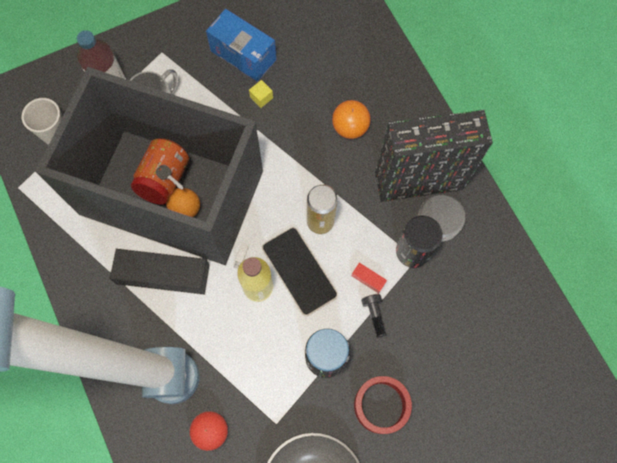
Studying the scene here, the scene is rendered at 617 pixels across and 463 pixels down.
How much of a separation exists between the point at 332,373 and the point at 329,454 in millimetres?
146

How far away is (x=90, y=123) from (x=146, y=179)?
0.450 feet

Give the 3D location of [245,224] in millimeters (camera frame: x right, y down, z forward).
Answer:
(-119, -12, 1293)

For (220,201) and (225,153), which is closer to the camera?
(220,201)

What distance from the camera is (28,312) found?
210.9cm

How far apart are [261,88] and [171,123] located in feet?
0.704

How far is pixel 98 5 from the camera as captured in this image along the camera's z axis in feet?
7.973

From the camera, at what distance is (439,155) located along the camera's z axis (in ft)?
3.683

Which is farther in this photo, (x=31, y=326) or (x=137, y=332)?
(x=137, y=332)

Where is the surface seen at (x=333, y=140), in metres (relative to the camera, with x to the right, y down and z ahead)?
(0.049, -0.179, 1.345)

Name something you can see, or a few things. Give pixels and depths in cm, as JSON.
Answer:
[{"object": "key", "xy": [166, 174], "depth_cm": 119.4}, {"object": "box", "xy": [241, 45], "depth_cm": 132.1}]

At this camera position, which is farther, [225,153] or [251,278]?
[225,153]

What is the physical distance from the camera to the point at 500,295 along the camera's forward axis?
4.125 feet

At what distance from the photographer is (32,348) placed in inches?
27.70

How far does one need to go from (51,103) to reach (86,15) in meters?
1.310

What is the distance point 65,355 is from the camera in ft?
2.524

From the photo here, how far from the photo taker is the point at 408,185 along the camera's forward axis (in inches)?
48.88

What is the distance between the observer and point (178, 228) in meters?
1.109
